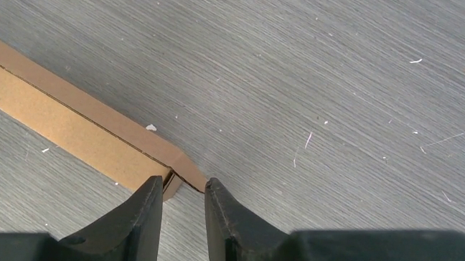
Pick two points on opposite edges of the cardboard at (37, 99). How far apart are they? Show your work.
True span ≈ 3.3 cm
Opposite edges: (23, 123), (53, 73)
Span in pixels = √((53 − 23)² + (123 − 73)²) = 58 px
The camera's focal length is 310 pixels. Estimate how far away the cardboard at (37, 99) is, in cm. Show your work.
Depth = focal length × true span / span in pixels = 310 × 3.3 / 58 = 17.6 cm
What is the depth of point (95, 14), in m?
0.32
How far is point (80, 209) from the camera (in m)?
0.30
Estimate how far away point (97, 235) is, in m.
0.08
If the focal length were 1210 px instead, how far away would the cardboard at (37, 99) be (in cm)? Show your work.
Depth = focal length × true span / span in pixels = 1210 × 3.3 / 58 = 68.8 cm
